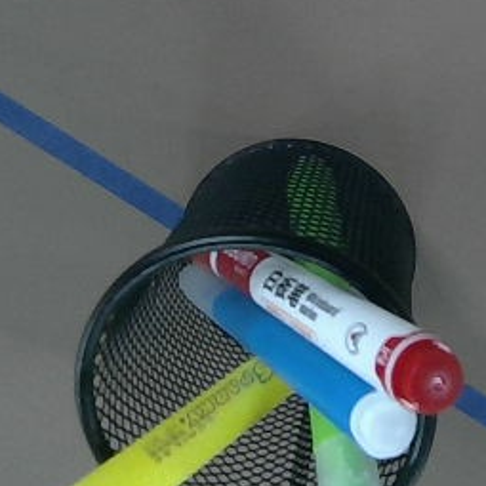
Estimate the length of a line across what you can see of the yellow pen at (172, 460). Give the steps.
Actual span ≈ 1.6 cm
Opposite edges: (148, 430), (188, 479)
Apparent span = √((188 - 148)² + (479 - 430)²) = 63 px
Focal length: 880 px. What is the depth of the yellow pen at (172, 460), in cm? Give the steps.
Depth = focal length × actual span / apparent span = 880 × 1.6 / 63 = 22.3 cm
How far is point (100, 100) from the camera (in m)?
0.302
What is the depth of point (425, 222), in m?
0.299
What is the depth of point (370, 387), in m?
0.188
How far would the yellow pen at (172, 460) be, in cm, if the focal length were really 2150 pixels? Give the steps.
Depth = focal length × actual span / apparent span = 2150 × 1.6 / 63 = 54.6 cm
